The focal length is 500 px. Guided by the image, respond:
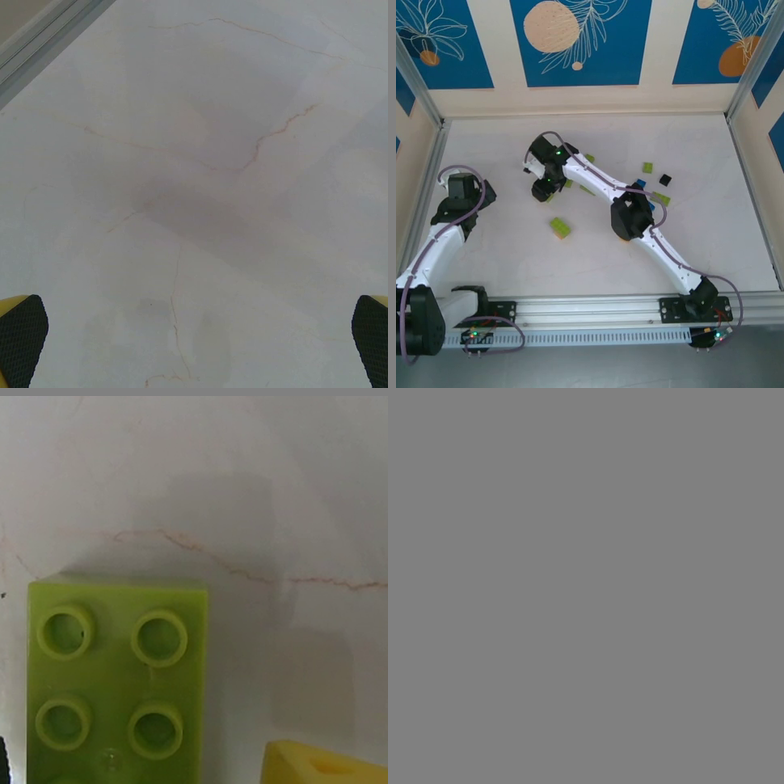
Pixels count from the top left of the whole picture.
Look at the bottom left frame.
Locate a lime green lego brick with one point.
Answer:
(116, 721)

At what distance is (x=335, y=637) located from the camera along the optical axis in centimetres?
10.5

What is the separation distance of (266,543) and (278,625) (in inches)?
0.67

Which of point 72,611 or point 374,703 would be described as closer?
point 72,611

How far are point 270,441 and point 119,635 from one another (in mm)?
48

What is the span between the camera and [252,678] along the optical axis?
106 mm

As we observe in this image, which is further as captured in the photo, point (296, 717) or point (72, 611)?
point (296, 717)

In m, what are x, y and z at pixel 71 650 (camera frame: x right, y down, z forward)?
(-0.022, 0.011, 0.089)

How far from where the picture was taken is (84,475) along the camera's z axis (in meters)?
0.101

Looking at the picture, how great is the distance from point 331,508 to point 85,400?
0.176ft

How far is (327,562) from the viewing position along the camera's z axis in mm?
103

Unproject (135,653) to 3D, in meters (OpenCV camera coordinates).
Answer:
(-0.011, 0.011, 0.089)

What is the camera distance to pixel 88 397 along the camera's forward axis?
9.9 cm

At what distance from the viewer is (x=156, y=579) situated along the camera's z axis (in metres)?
0.102

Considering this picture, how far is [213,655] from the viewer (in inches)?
4.15

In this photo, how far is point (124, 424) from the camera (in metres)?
0.100

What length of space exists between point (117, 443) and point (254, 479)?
2.8 cm
